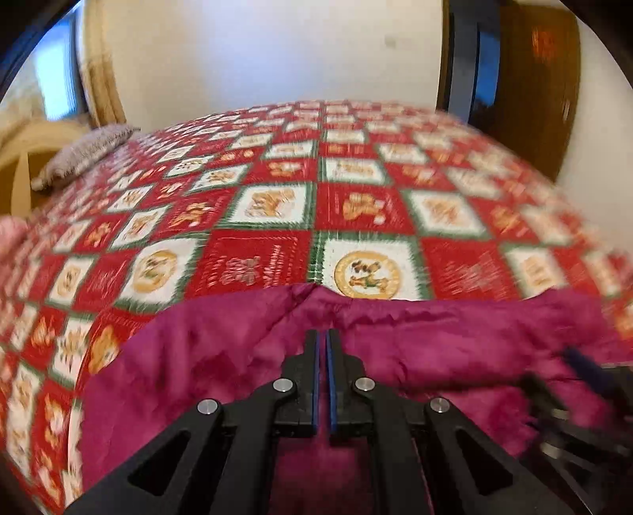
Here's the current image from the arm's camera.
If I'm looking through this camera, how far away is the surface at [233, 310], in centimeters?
13.3cm
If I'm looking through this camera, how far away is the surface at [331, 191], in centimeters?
26.2cm
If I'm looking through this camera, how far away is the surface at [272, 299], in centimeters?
14.0cm
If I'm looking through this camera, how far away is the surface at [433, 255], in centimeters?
19.5cm
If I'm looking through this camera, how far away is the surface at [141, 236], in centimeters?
23.2cm
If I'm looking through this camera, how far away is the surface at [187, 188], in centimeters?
30.0cm
